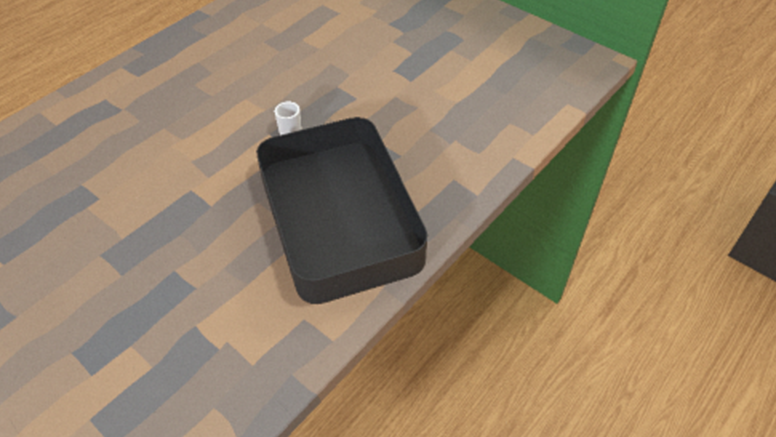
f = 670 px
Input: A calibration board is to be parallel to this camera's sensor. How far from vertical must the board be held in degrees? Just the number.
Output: 52
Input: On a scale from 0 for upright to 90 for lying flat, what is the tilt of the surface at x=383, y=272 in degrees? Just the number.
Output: 0
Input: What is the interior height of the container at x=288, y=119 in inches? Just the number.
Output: 1.6
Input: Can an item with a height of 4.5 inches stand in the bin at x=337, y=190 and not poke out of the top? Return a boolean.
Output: False
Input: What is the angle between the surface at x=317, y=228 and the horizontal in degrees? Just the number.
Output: 0
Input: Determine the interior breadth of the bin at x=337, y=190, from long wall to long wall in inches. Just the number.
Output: 7.0
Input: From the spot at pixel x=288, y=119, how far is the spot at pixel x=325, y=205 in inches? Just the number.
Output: 6.1
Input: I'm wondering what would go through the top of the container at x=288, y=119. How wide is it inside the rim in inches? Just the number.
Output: 1.3
